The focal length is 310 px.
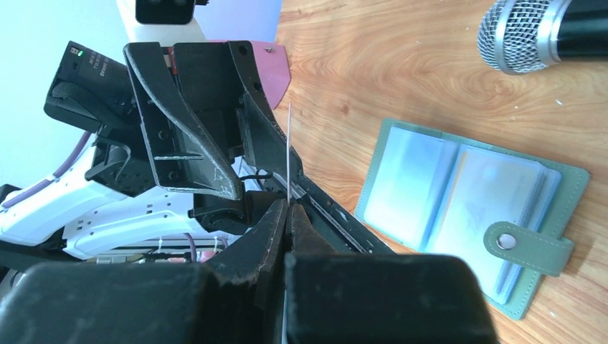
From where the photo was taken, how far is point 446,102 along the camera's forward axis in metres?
0.263

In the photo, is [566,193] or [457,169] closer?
[566,193]

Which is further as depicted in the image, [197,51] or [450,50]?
[450,50]

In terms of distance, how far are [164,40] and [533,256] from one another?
279mm

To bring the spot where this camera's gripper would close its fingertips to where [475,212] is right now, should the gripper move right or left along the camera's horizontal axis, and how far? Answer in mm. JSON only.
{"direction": "right", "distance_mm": 131}

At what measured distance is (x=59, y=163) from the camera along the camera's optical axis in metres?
0.639

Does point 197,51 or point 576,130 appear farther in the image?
point 197,51

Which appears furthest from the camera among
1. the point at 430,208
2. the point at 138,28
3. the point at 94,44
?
the point at 94,44

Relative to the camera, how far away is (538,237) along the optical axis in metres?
0.171

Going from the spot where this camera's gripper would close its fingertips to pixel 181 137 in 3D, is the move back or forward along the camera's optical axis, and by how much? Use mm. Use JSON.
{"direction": "forward", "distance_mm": 56}

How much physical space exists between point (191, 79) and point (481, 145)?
221 mm

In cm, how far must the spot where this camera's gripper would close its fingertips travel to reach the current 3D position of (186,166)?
10.0

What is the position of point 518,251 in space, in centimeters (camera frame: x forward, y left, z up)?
(17.4, -12.4, -4.7)

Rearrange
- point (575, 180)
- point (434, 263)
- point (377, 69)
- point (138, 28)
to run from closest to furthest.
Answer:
1. point (434, 263)
2. point (575, 180)
3. point (138, 28)
4. point (377, 69)

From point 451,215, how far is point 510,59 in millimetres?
116

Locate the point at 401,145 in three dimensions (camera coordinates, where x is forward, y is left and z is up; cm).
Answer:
(26.9, -8.8, 2.2)

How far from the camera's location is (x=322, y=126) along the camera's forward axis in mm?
450

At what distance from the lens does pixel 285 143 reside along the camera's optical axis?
207 millimetres

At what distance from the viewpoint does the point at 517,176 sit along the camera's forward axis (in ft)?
0.642

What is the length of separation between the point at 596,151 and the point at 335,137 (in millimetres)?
276

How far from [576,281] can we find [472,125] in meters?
0.121

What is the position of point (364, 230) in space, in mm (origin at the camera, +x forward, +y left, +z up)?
(350, -72, -68)

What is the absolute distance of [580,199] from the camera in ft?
0.575

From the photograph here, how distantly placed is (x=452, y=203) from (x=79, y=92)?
312 mm

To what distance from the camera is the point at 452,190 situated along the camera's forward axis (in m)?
0.238

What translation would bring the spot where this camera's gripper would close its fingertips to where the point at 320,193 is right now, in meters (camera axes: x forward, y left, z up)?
(0.293, -0.033, -0.015)

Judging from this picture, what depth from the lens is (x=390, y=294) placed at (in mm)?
31
